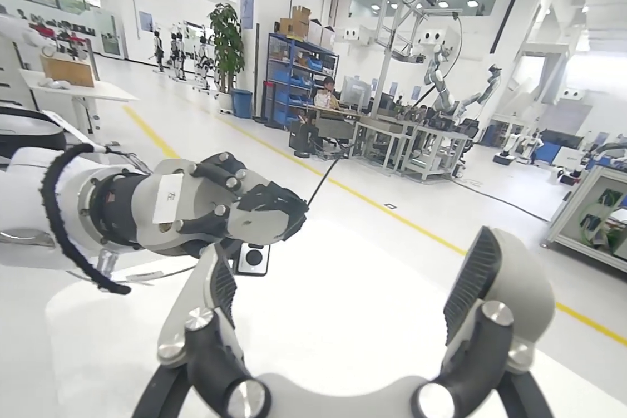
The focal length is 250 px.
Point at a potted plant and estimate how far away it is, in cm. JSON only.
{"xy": [224, 18], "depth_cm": 430.1}
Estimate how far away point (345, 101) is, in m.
4.11
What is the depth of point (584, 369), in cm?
136.9
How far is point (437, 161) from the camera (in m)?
4.16
